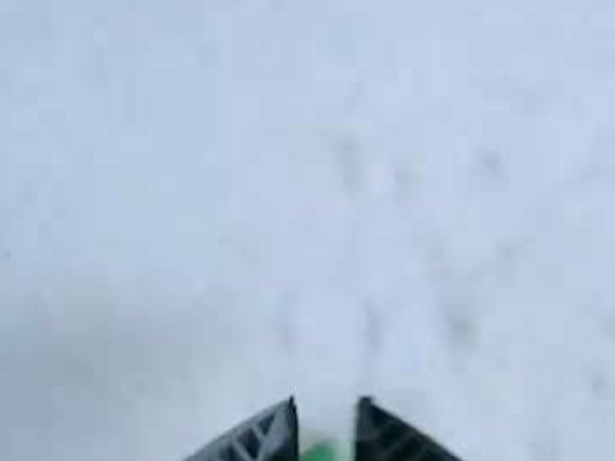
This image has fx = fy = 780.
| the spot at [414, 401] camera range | 19.0 centimetres |
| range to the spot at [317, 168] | 20.3 centimetres |
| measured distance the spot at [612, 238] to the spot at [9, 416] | 15.7 centimetres |
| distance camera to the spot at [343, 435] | 18.9 centimetres |
